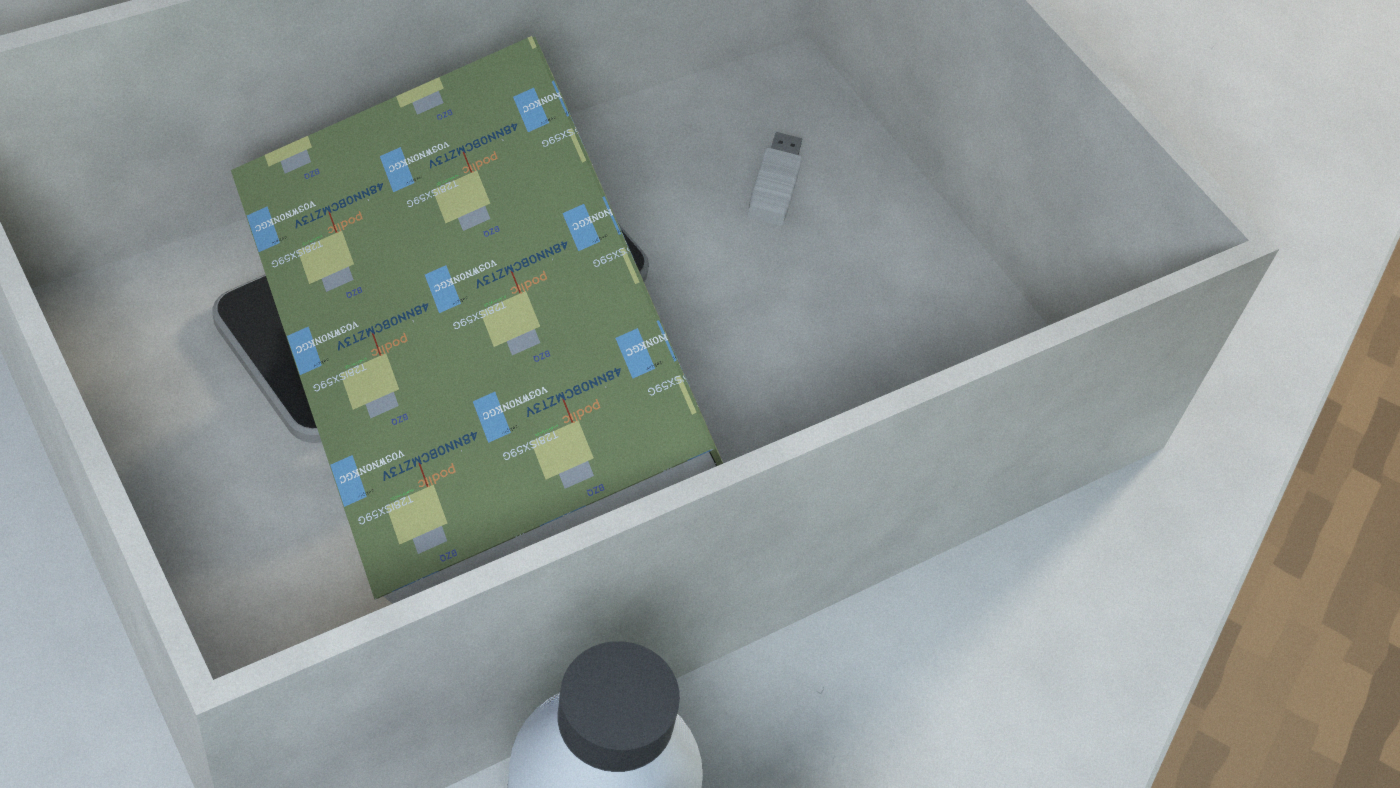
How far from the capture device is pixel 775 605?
2.005ft

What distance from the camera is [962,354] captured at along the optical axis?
71.1cm

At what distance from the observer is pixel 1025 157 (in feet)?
2.291

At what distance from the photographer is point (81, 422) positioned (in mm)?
506

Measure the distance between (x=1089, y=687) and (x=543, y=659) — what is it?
207 mm

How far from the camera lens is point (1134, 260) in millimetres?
662

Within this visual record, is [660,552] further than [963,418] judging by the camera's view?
No

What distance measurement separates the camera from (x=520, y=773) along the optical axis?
47.2 cm

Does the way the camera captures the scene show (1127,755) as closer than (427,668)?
No

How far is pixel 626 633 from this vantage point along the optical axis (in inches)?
22.16

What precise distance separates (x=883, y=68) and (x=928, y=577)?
23.6 centimetres

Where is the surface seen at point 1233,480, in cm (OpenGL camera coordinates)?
(20.8, -3.4, -69.4)

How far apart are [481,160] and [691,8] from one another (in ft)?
0.581

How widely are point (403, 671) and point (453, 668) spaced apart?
2.0cm

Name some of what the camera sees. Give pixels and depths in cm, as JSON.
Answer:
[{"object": "book", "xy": [468, 323], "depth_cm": 59.1}]

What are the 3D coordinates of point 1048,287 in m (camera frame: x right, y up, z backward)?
(0.140, 0.043, -0.716)

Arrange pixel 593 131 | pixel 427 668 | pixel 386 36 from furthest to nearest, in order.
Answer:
pixel 593 131, pixel 386 36, pixel 427 668

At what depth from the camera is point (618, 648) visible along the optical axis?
1.487 feet
